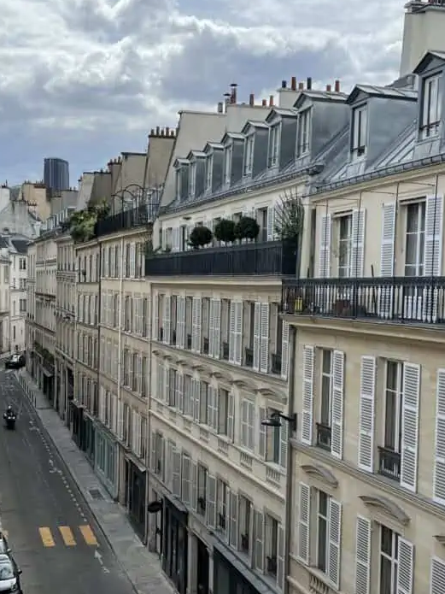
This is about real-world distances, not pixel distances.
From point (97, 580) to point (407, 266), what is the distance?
2065 cm

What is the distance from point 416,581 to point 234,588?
1126cm

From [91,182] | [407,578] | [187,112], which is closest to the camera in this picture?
[407,578]

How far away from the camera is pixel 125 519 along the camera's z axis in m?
41.0

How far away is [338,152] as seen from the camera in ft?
77.3

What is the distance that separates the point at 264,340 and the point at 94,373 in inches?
1169

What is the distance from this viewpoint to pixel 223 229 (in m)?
27.1

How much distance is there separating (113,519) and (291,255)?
22.5 m

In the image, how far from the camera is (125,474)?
43086mm

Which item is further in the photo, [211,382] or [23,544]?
[23,544]

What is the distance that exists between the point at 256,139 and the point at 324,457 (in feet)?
40.7

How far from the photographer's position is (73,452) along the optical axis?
181ft

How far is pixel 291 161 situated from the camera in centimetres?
2624

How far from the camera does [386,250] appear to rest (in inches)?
745

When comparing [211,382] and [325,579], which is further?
[211,382]

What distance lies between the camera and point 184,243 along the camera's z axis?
3490 centimetres

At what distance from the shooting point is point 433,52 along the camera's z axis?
58.9 ft

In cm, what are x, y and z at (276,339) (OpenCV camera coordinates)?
(151, 120, 2411)

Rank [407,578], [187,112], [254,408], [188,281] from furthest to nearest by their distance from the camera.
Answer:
[187,112] > [188,281] > [254,408] > [407,578]

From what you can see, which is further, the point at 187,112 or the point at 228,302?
the point at 187,112

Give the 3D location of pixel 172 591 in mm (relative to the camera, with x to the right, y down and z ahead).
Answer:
(-1916, 11184, 32161)

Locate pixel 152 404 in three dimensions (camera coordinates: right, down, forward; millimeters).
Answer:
(-3088, 4743, 37654)

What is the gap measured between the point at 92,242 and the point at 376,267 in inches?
1406
